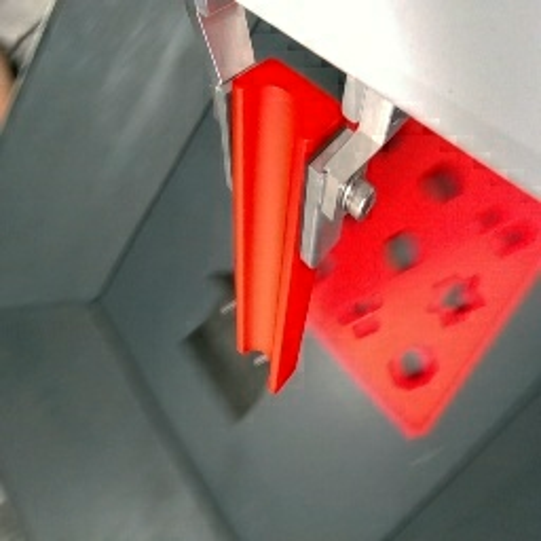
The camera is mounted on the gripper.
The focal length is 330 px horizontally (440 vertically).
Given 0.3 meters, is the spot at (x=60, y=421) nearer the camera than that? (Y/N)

N

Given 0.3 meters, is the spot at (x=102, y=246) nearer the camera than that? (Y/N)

N

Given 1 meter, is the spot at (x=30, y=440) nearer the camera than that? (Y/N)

Y

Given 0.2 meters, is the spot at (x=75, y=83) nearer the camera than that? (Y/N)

N

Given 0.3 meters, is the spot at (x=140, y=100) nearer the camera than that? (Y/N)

N

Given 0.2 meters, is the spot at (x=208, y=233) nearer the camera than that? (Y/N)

N

